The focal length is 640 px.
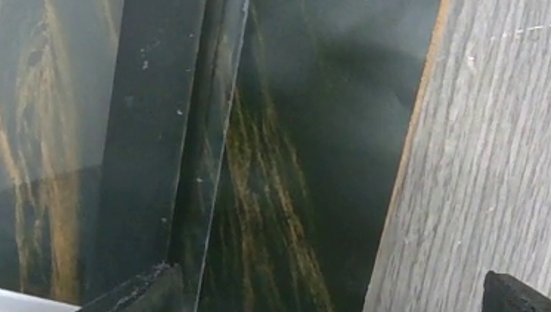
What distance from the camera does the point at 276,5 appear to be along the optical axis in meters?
0.183

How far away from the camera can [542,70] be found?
0.598 feet

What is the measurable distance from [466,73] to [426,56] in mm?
15

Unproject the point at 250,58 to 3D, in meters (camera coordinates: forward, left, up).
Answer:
(0.186, 0.007, 0.027)

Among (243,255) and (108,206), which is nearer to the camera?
(108,206)

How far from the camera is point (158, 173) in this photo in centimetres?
16.7

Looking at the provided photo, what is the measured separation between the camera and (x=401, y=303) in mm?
193

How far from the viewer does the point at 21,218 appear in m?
0.196

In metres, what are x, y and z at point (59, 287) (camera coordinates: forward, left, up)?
(0.196, 0.064, -0.040)

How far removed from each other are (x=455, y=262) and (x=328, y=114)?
0.196 feet

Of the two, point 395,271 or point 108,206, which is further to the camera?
point 395,271

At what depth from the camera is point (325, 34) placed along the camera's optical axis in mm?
182

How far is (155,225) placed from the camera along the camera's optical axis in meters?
0.168

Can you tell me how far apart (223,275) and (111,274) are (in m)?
0.034

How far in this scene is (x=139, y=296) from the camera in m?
0.123

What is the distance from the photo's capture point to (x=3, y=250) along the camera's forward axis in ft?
0.647

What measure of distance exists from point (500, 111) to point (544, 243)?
0.140ft

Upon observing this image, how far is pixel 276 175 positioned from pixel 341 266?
33 millimetres

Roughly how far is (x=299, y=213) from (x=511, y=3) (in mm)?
86

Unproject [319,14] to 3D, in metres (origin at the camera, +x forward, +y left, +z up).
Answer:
(0.182, -0.013, 0.039)
